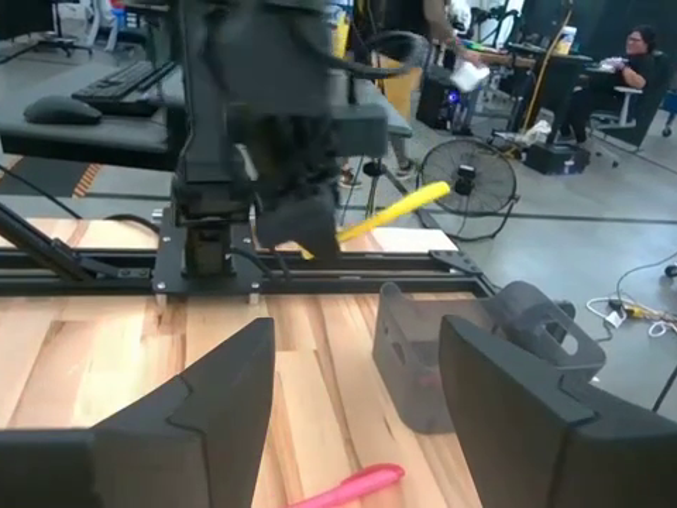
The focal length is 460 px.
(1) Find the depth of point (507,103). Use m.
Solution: 5.337 m
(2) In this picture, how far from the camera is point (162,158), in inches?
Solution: 31.6 in
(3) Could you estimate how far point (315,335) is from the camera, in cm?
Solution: 52.1 cm
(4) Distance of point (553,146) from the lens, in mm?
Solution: 4313 mm
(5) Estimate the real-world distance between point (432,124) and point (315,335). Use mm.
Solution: 5008 mm
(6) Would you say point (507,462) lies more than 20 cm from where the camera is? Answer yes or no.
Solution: no
